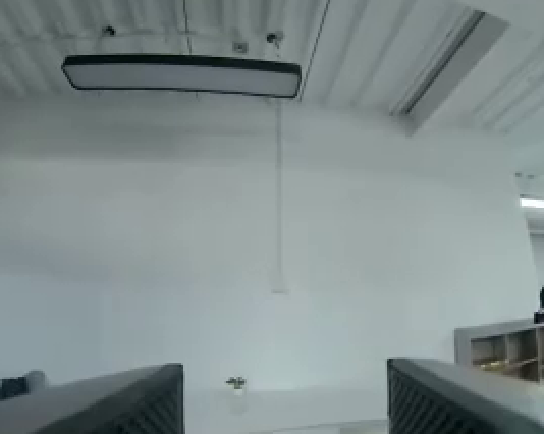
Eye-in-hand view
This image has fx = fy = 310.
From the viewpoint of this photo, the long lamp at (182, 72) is 128 cm away.
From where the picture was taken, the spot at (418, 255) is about 176 cm away.
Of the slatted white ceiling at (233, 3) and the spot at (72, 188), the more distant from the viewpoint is the spot at (72, 188).
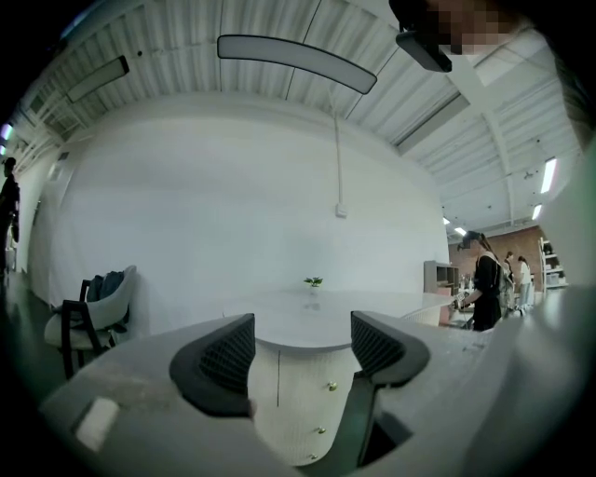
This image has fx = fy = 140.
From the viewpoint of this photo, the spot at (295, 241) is 84 cm away.
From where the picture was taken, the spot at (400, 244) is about 113 cm away.
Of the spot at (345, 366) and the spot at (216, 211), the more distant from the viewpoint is the spot at (216, 211).
